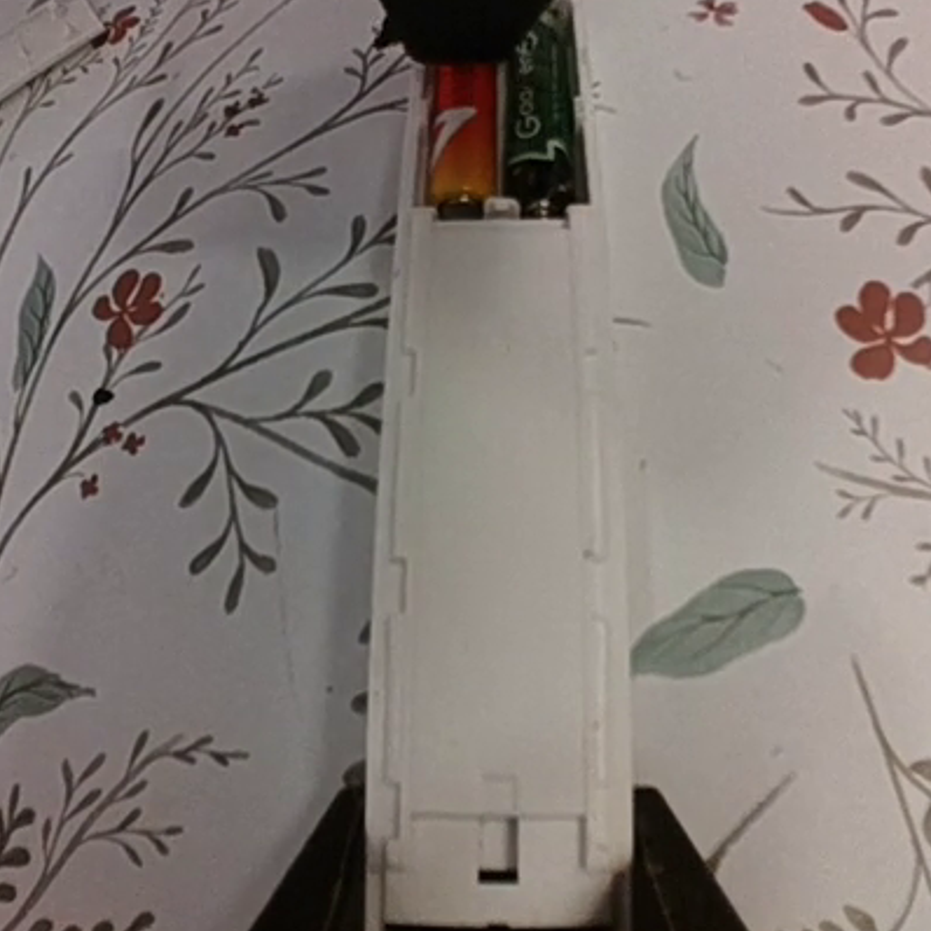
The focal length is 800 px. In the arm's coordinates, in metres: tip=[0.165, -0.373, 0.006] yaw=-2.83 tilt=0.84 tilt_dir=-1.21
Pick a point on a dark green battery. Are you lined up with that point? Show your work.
Dark green battery: at (539, 153)
Where the gripper would land, going straight down: (497, 821)
Offset right in the image ≈ 0.007 m
Offset up in the image ≈ 0.089 m
Image right, in the arm's axes = (cos(yaw), sin(yaw)) = (cos(-2.83), sin(-2.83)) = (-0.952, -0.307)
Image up, in the arm's axes = (-sin(yaw), cos(yaw)) = (0.307, -0.952)
Move = offset right · image right + offset up · image up = 0.007 · (-0.952, -0.307) + 0.089 · (0.307, -0.952) = (0.021, -0.087) m
New position = tip + move = (0.165, -0.373) + (0.021, -0.087) = (0.186, -0.460) m
Length of the move = √(0.021² + (-0.087)²) = 0.089 m
Lined up (within 0.02 m)? 0.089 ≥ 0.02, so no
